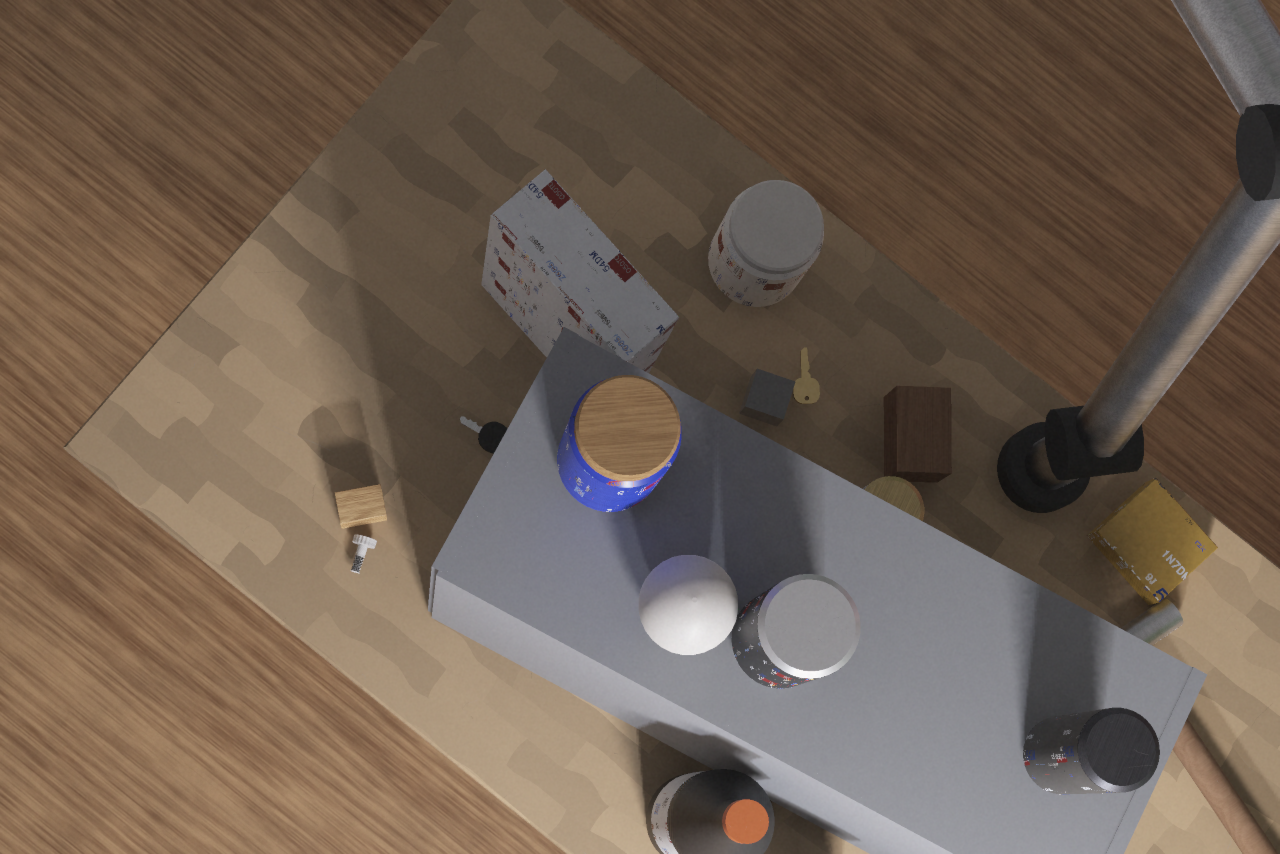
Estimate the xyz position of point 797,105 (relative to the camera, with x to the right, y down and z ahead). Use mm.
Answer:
(184, -375, 2558)

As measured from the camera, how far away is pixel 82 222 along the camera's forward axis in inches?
96.35

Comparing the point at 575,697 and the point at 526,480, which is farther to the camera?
the point at 575,697

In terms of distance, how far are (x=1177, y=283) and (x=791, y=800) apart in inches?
20.62

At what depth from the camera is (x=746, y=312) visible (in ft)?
6.16

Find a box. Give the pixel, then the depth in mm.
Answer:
[1152, 541], 1850 mm

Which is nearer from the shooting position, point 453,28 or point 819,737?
point 819,737

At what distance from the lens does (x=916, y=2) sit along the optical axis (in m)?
2.60

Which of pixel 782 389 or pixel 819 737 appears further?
pixel 782 389

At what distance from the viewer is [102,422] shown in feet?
5.93

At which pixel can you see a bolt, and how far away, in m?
[361,550], 1.796 m

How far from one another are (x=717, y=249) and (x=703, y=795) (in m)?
0.47

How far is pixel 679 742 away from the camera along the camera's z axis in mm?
1734

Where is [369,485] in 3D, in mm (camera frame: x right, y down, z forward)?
(-225, 49, 1820)

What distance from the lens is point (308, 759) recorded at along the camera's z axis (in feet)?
7.78

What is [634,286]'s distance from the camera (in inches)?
64.67

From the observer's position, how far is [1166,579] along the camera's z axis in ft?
6.05

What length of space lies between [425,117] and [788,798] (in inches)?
25.71

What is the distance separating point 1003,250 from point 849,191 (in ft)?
0.63
